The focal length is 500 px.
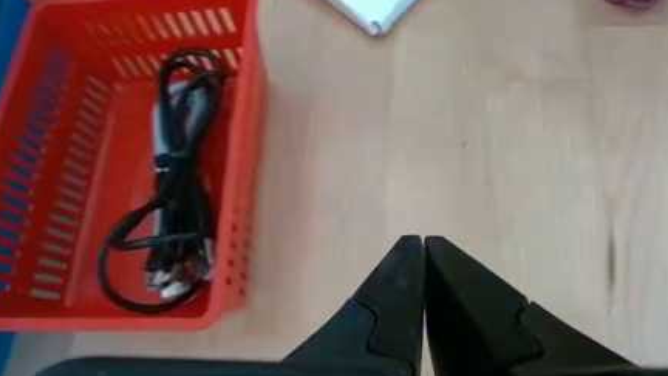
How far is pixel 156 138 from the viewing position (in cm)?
23.7

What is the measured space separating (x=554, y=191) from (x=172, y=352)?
176mm

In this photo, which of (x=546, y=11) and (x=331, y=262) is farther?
(x=546, y=11)

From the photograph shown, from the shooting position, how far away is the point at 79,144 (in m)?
0.252

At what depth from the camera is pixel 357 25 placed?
0.266 m

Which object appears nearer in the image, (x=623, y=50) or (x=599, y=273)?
(x=599, y=273)

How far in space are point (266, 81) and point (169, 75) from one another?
4.7 centimetres

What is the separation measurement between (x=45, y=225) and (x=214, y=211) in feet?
0.254

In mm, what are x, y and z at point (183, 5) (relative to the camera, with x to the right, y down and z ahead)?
(-67, -81, 224)

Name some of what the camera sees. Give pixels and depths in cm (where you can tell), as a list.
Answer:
- black cable (164,198)
- red bin (95,153): 25.7 cm

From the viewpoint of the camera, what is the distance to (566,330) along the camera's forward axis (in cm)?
6.5

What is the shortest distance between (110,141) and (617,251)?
0.798 feet

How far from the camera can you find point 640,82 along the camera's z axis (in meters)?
0.226

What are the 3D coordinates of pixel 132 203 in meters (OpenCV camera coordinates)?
(-0.096, 0.007, 0.245)

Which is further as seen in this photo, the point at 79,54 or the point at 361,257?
the point at 79,54

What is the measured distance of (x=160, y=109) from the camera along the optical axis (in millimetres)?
237

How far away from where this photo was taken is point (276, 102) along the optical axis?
0.832 ft

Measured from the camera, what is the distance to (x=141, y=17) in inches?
9.13
